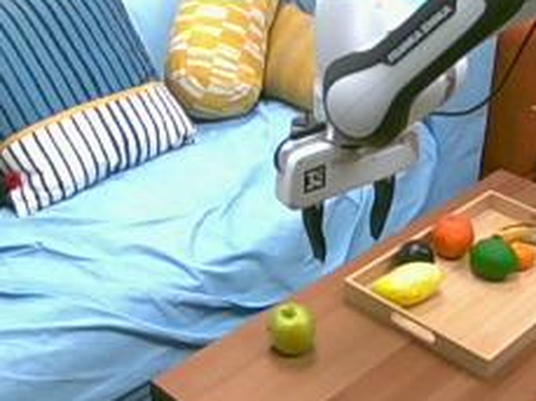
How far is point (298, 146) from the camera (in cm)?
108.4
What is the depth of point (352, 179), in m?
1.140
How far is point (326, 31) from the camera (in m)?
1.016
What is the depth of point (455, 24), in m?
0.844
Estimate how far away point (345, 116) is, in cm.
93.7
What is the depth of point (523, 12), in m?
0.835
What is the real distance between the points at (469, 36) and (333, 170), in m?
0.312
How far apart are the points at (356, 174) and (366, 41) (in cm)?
18.3
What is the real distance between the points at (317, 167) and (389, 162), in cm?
10.9
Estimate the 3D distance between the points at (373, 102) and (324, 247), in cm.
30.1
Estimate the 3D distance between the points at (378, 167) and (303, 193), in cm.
11.0
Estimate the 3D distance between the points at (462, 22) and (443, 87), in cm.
14.9
